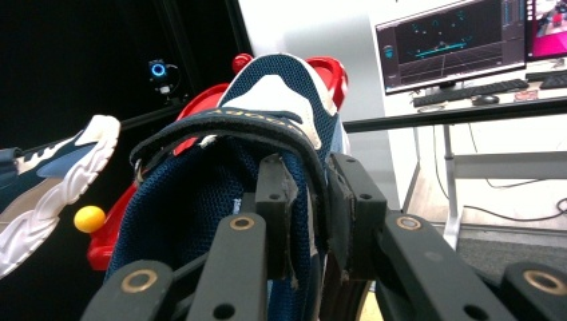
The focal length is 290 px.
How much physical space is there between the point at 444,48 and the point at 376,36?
0.323 meters

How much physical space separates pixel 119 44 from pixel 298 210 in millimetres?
1447

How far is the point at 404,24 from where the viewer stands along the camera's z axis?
138.6 centimetres

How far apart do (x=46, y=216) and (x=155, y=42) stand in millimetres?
1260

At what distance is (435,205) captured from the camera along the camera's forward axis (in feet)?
6.022

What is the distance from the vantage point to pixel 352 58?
5.079 feet

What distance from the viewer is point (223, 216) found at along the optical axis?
0.375 ft

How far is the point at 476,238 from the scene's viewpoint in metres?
1.485

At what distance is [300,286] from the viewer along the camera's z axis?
0.090 metres

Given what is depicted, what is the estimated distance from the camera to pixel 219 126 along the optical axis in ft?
0.312

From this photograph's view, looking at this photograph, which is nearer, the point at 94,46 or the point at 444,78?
the point at 94,46

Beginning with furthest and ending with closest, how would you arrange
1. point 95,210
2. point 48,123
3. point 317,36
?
point 317,36 > point 48,123 > point 95,210

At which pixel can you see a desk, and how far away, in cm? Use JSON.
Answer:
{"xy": [523, 109], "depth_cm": 80.5}

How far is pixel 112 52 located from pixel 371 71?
122.9 centimetres

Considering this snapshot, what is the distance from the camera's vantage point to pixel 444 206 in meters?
1.790

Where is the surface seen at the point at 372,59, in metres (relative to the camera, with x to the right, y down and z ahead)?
(0.470, -0.529, 1.508)

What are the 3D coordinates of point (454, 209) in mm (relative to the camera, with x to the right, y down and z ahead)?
(976, 275, 1638)
